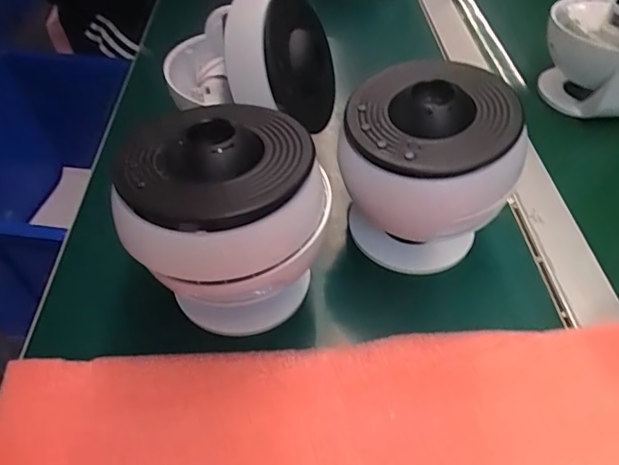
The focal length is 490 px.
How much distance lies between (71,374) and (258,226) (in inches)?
6.06

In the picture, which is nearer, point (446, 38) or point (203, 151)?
point (203, 151)

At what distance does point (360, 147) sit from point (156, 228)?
120mm

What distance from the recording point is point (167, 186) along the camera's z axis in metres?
0.23

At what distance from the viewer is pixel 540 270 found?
354 mm

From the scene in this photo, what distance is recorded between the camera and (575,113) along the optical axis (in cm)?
46.1

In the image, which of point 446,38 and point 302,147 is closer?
point 302,147

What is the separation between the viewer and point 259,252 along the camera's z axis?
240 millimetres

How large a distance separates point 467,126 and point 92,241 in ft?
1.05

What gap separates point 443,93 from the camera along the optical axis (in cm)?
28.8

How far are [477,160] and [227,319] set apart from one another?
0.17 m

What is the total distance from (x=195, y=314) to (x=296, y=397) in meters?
0.08

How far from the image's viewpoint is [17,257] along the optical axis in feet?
2.13

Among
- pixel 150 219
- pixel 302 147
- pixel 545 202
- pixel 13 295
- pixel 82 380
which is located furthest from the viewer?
pixel 13 295

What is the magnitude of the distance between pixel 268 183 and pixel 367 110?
0.10 meters

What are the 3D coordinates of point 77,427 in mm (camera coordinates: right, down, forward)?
(-129, 108, 270)

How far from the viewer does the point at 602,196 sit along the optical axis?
48.6cm

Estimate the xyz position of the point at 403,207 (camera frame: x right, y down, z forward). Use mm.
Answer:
(56, -15, 289)

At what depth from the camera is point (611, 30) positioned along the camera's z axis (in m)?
0.40

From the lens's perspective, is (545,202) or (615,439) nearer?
(615,439)

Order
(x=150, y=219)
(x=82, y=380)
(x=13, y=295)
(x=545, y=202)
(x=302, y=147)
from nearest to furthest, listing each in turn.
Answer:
(x=150, y=219), (x=302, y=147), (x=82, y=380), (x=545, y=202), (x=13, y=295)

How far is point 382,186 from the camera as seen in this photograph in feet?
0.94

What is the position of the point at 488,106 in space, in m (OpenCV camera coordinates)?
(0.105, -0.073, 0.284)
